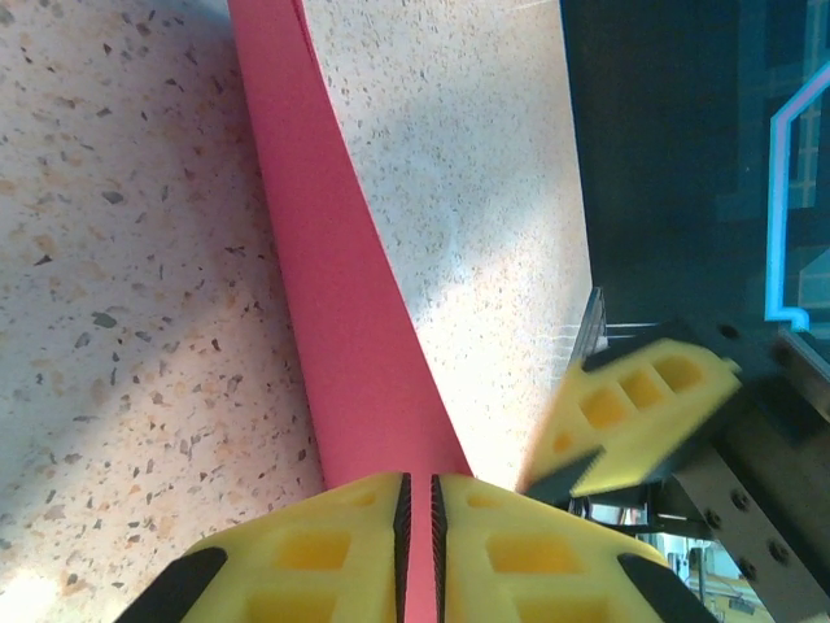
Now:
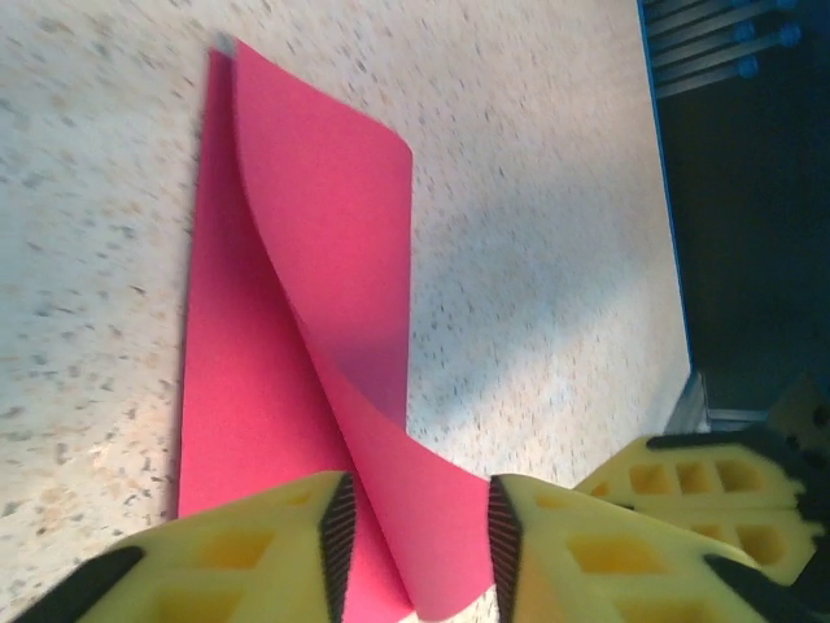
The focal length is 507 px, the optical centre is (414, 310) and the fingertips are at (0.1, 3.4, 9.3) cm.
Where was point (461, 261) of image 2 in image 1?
[384, 186]
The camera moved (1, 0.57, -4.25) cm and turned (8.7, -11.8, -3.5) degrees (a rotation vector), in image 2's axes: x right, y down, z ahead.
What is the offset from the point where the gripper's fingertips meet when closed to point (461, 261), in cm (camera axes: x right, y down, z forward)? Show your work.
Same point in image 1: (384, 186)
Lens distortion: small
Without the rotation = (384, 186) rotated by (-8.7, 11.8, 3.5) degrees = (494, 266)
Shift in x = 494 - 461 = 33 px
Pixels from centre = 494 - 414 = 80 px
Depth = (focal length * move right - pixels from centre * move ahead) / shift = (507 * 1 - 80 * (-4.25)) / 33 = (507 - (-340)) / 33 = 847 / 33 = 25.7 cm
Right of the camera = (x - centre x) * depth / focal length = (461 - 414) * 25.7 / 507 = 2.4 cm
Down from the camera = (y - centre y) * depth / focal length = (261 - 310) * 25.7 / 507 = -2.5 cm
Offset = (right, down, depth) - fingertips = (2.4, -2.5, 25.7) - (0.1, 3.4, 9.3) = (2.3, -5.9, 16.4) cm
Would closing now pinch that exact spot? no
